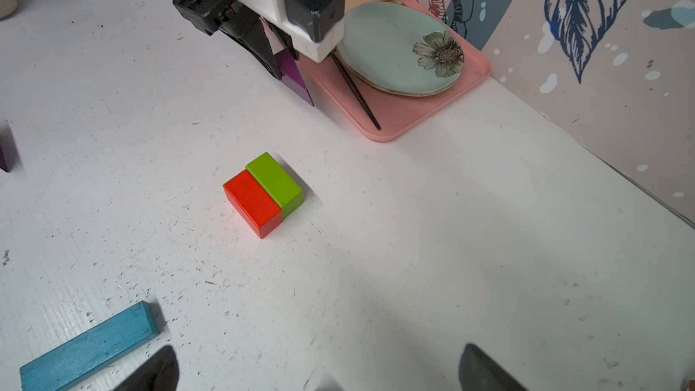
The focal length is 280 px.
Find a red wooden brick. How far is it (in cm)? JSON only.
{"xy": [247, 196], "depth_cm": 28.2}
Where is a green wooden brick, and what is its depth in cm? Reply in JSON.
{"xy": [281, 187], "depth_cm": 29.0}
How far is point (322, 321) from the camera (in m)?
0.265
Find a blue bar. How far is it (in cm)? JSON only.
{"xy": [68, 364], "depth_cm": 21.9}
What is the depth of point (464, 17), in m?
0.471
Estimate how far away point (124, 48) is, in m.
0.398
